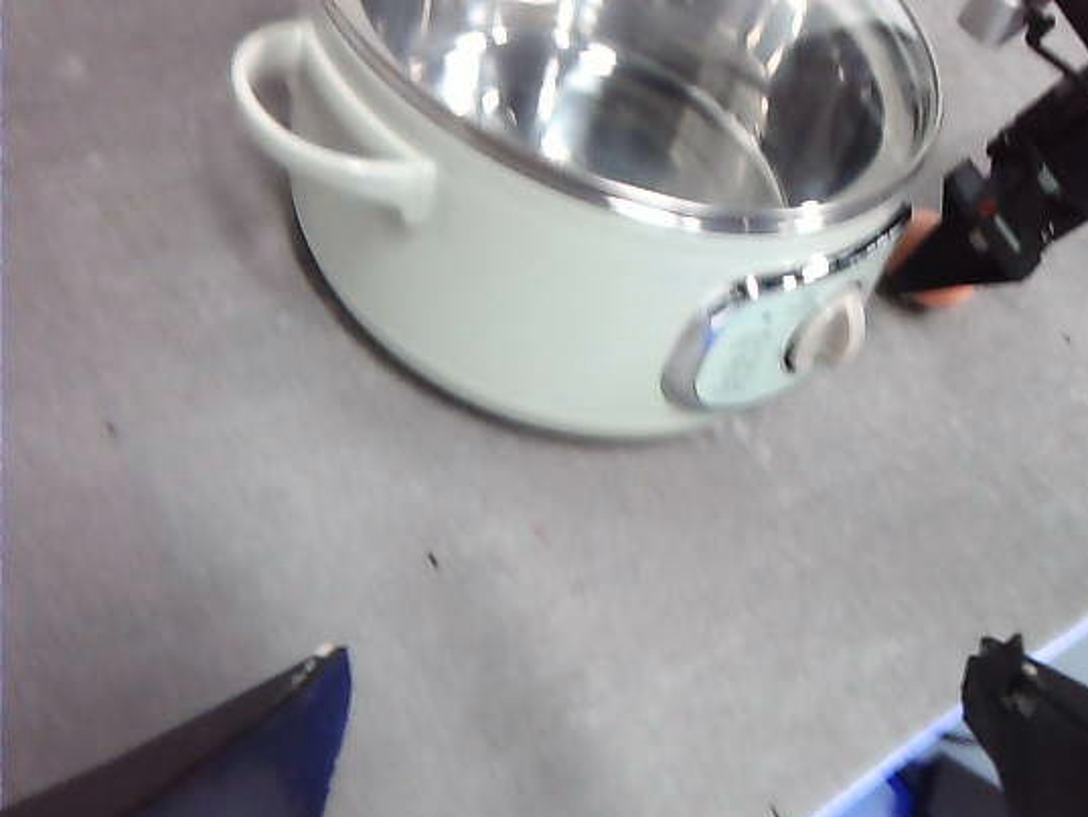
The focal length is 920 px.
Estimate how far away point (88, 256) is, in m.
0.37
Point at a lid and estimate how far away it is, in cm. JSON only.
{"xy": [744, 116], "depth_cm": 45.9}
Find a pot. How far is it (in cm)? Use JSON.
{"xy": [614, 217], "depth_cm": 27.8}
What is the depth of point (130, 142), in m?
0.41
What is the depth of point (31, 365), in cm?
34.2
